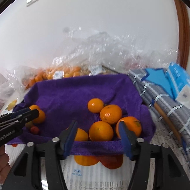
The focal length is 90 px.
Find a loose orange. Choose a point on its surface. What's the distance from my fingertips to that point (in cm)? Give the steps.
Where the fingertips would meet: pixel (98, 124), depth ~ 12.9 cm
Loose orange: pixel (101, 131), depth ~ 13.2 cm
Forward = object depth - fingertip depth = 13.2 - 12.9 = 0.3 cm
Right of the fingertips ~ 0.4 cm
Down from the fingertips ~ 1.2 cm
Straight-line distance = sqrt(forward**2 + right**2 + down**2) = sqrt(0.3**2 + 0.4**2 + 1.2**2) = 1.3 cm
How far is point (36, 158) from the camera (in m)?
0.05
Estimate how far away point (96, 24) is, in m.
0.29
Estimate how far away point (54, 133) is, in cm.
16.1
